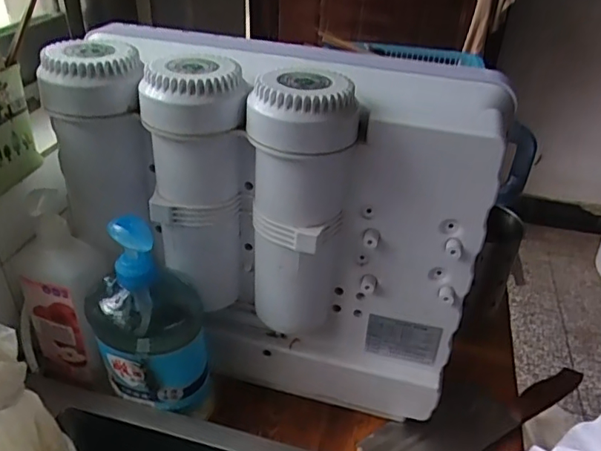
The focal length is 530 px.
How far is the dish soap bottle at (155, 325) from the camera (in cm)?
53.7
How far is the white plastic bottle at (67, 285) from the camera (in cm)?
57.0
